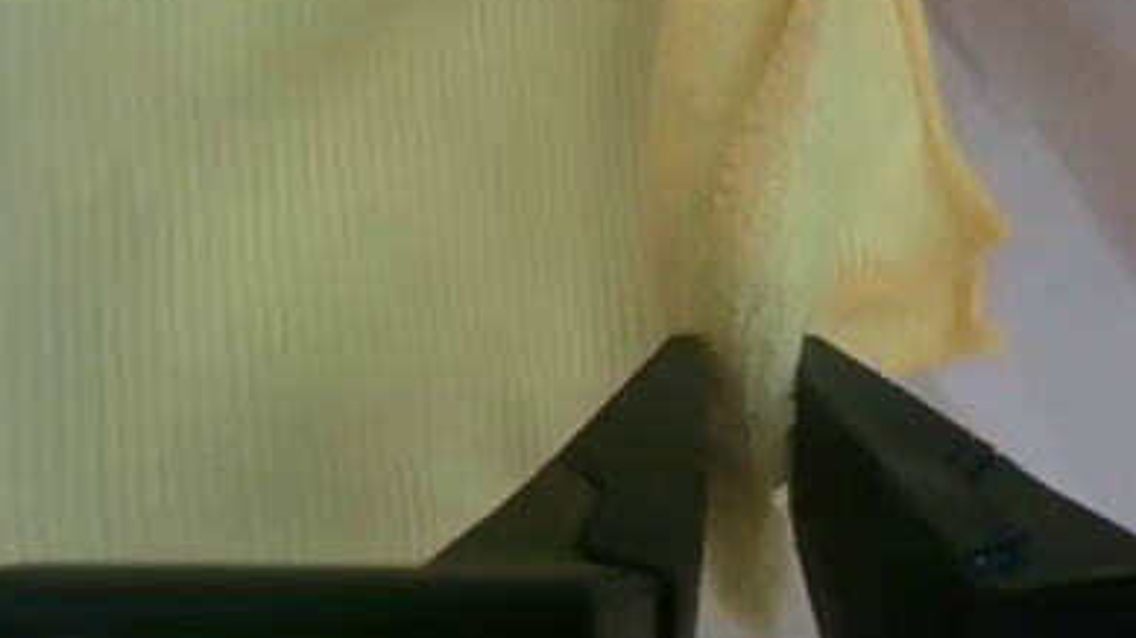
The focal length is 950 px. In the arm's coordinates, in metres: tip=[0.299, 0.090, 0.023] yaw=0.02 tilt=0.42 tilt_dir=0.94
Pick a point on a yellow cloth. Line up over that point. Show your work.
Yellow cloth: at (349, 7)
Where the gripper would land: (650, 322)
Gap right in the image ≈ -0.043 m
Gap up in the image ≈ 0.046 m
Image right, in the arm's axes = (cos(yaw), sin(yaw)) = (cos(0.02), sin(0.02)) = (1.000, 0.020)
Image up, in the arm's axes = (-sin(yaw), cos(yaw)) = (-0.020, 1.000)
Move = gap right × image right + gap up × image up = -0.043 × (1.000, 0.020) + 0.046 × (-0.020, 1.000) = (-0.044, 0.045) m
Target = tip + move = (0.299, 0.090) + (-0.044, 0.045) = (0.255, 0.135) m
Distance to move = √((-0.044)² + 0.045²) = 0.063 m
Lined up before moving (within 0.02 m)? 0.063 ≥ 0.02, so no
